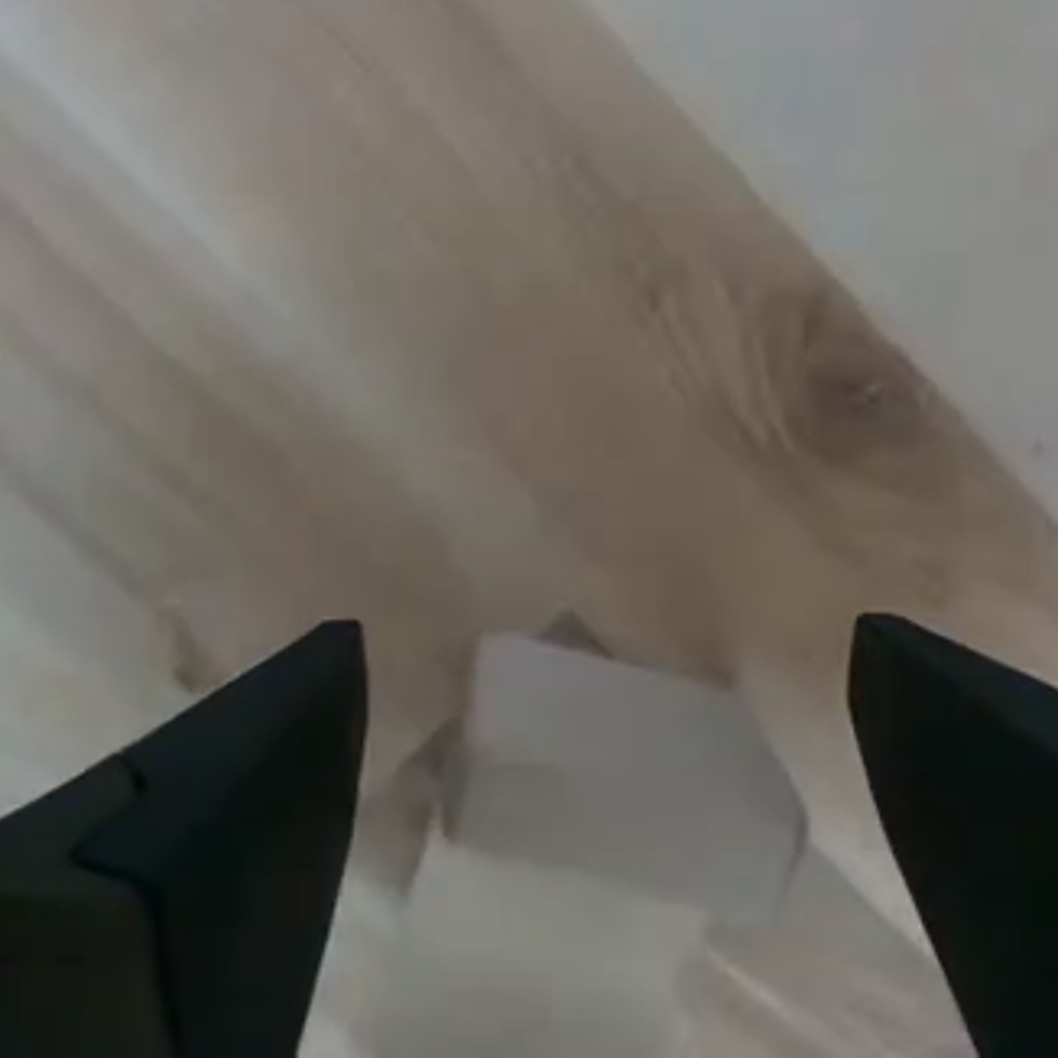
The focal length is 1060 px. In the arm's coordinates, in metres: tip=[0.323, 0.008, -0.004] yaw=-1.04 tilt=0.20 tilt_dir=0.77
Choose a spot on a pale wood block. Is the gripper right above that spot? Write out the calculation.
Pale wood block: pixel (618, 806)
Spot straight below the gripper: (606, 655)
Offset right in the picture ≈ 0.002 m
Offset up in the picture ≈ -0.015 m
Picture right, in the arm's axes = (cos(yaw), sin(yaw)) = (cos(-1.04), sin(-1.04)) = (0.506, -0.862)
Picture up, in the arm's axes = (-sin(yaw), cos(yaw)) = (0.862, 0.506)
Move = offset right × picture right + offset up × picture up = 0.002 × (0.506, -0.862) + (-0.015) × (0.862, 0.506) = (-0.012, -0.009) m
Goal = tip + move = (0.323, 0.008) + (-0.012, -0.009) = (0.311, -0.001) m
Distance to move = √((-0.012)² + (-0.009)²) = 0.015 m
Lined up (within 0.02 m)? 0.015 < 0.02, so yes
